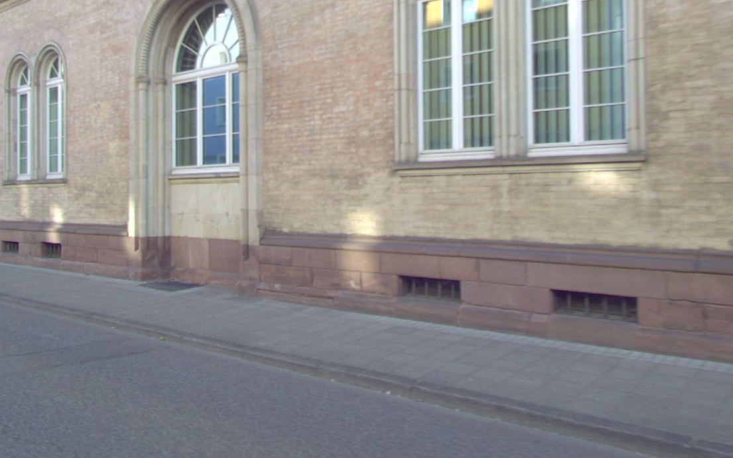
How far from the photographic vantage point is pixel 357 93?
8257 millimetres

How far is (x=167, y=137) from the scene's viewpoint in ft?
36.8

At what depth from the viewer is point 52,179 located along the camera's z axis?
12971 millimetres

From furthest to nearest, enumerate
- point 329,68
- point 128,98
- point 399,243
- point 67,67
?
1. point 67,67
2. point 128,98
3. point 329,68
4. point 399,243

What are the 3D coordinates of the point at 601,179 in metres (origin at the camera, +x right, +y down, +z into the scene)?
(2.26, -0.48, 6.55)

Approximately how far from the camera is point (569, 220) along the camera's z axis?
678cm

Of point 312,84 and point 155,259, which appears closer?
point 312,84

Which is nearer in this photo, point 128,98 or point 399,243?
point 399,243

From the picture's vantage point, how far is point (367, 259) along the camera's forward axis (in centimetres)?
820

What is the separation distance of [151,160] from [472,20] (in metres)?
6.04

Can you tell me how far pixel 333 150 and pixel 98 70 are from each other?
19.7ft

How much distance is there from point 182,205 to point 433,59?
5213mm

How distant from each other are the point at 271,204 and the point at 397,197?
7.00 feet

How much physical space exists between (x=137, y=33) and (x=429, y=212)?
6470 millimetres

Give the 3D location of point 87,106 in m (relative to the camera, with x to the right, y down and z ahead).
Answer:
(-5.33, -2.26, 12.13)

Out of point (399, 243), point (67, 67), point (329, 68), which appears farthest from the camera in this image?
point (67, 67)

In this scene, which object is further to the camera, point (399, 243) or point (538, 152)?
point (399, 243)

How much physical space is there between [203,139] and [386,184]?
419 cm

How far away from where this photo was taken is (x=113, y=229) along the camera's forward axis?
38.0ft

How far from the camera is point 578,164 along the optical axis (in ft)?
21.9

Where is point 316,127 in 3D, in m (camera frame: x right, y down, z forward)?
(-0.67, -1.31, 8.72)

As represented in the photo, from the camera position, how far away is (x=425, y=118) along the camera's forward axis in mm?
7973

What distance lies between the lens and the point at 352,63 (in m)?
8.18
